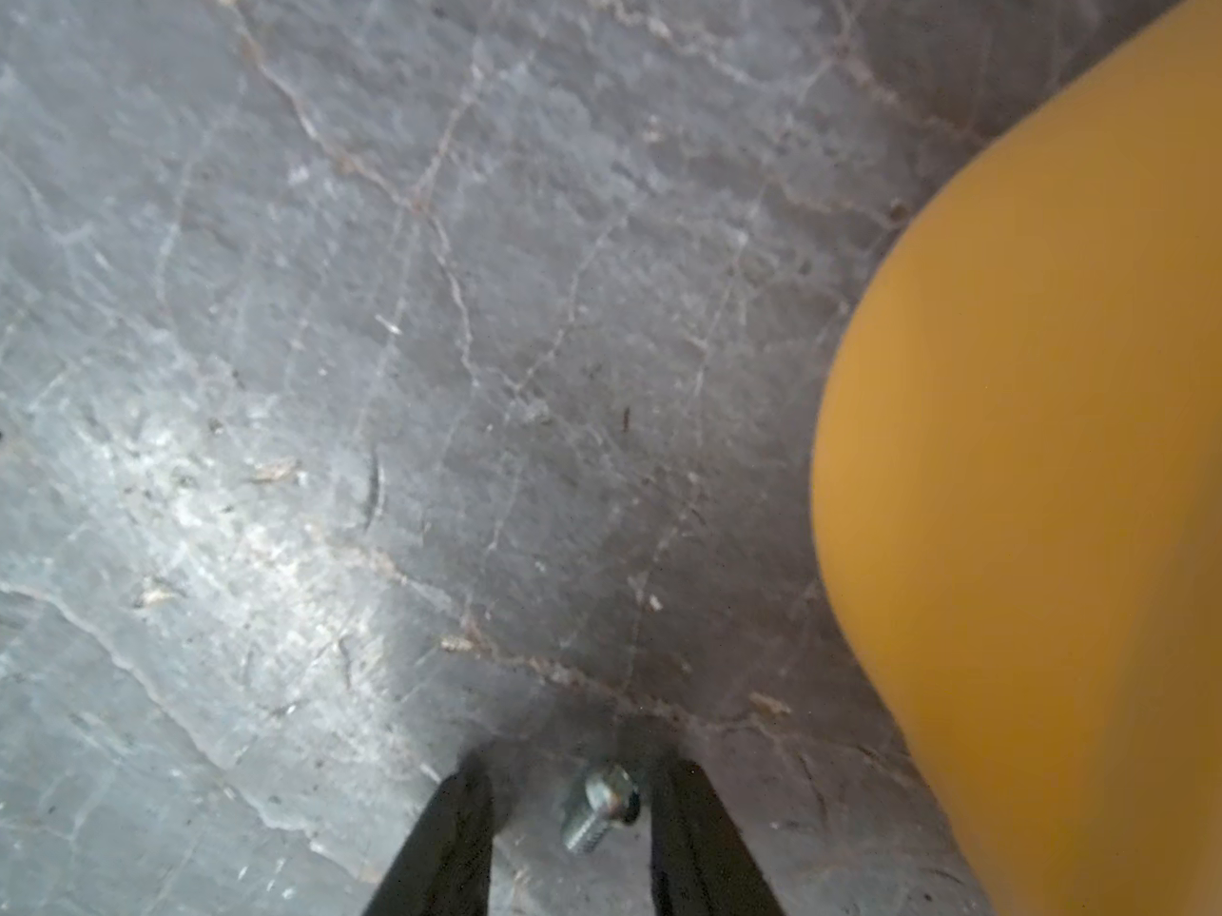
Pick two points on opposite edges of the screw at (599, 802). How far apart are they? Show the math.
True size ≈ 1.3 cm
Opposite edges: (562, 828), (633, 780)
Apparent size = √((633 − 562)² + (828 − 780)²) = 86 px
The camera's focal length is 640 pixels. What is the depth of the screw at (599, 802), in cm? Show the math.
Depth = focal length × true size / apparent size = 640 × 1.3 / 86 = 9.7 cm
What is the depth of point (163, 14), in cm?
7.2
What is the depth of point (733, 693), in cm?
9.5
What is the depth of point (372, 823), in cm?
9.9
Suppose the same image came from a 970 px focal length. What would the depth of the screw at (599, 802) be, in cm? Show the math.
Depth = focal length × true size / apparent size = 970 × 1.3 / 86 = 14.7 cm
